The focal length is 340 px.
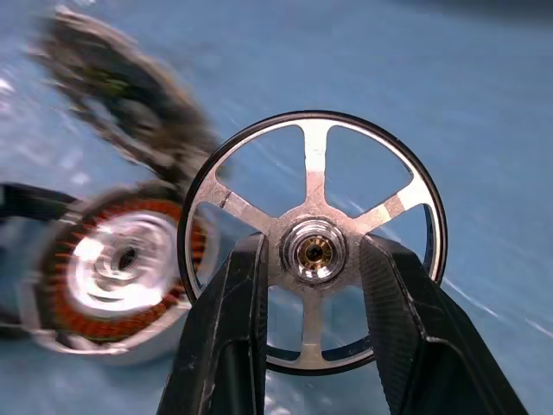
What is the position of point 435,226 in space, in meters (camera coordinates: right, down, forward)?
(0.047, 0.005, 0.098)

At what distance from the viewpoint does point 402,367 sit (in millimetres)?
67

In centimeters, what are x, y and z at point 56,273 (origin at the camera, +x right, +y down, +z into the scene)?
(-10.0, 3.0, 15.8)

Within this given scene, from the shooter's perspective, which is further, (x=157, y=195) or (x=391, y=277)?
(x=157, y=195)

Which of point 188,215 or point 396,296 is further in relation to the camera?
point 188,215

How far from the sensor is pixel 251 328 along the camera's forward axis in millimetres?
64

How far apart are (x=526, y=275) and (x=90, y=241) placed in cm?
21.0

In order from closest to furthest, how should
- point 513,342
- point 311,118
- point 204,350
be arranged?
1. point 204,350
2. point 311,118
3. point 513,342

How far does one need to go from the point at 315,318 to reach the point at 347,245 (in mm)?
24

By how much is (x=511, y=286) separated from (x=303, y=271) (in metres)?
0.120

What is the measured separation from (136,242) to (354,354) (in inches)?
4.49

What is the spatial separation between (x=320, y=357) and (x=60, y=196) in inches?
7.11

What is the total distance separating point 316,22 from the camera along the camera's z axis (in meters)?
0.333

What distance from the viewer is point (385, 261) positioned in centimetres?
7.9

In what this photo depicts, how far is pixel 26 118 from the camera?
0.298 m

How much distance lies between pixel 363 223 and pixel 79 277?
5.19 inches

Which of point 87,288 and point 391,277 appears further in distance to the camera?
point 87,288

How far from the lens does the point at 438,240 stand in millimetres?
97

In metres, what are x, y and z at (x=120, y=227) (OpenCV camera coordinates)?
(-0.075, 0.009, 0.168)

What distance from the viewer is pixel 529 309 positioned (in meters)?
0.152

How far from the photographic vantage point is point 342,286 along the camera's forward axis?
0.326 ft

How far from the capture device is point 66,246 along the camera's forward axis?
0.164 meters

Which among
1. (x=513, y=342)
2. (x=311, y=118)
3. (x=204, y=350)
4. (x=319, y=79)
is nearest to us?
(x=204, y=350)
